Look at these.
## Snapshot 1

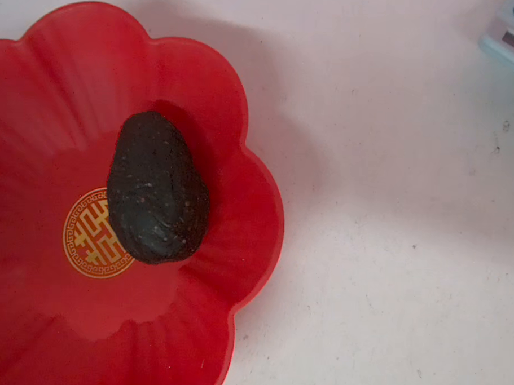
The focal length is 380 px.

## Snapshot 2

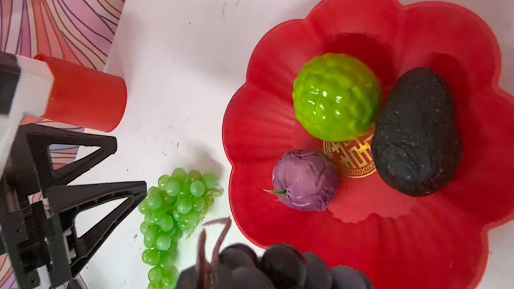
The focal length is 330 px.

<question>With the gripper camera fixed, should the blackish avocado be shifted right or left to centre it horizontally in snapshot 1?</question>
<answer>right</answer>
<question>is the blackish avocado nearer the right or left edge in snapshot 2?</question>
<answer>right</answer>
